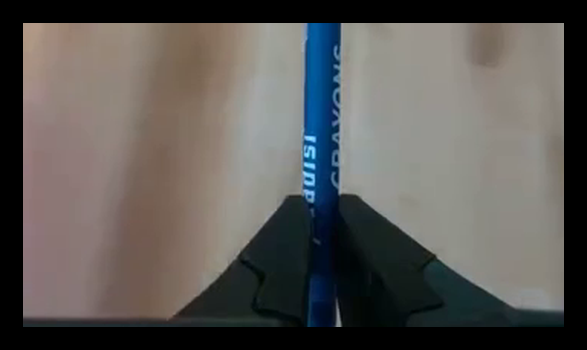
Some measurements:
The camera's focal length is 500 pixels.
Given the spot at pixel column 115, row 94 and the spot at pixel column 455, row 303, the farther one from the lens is the spot at pixel column 115, row 94.
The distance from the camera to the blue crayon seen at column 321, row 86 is 3.7 inches.
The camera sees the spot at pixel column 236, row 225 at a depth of 7.8 inches.
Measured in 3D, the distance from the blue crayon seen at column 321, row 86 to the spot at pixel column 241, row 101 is 4.7 inches.
